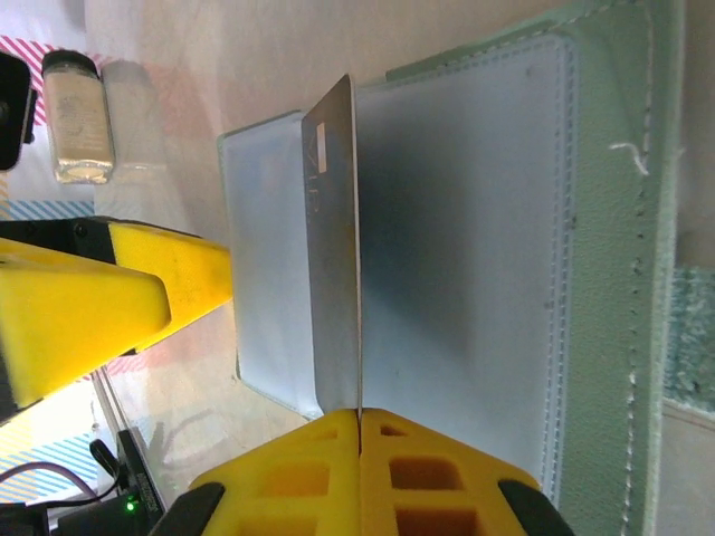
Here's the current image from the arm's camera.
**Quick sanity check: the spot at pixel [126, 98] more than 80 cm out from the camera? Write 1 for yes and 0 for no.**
0

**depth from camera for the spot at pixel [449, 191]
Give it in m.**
around 0.091 m

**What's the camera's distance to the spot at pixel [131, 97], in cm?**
around 31.7 cm

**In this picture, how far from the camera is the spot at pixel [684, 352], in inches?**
around 2.6 in

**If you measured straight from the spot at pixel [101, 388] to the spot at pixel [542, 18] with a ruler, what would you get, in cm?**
around 63.5 cm

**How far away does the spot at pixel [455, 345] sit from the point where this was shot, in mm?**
around 94 mm

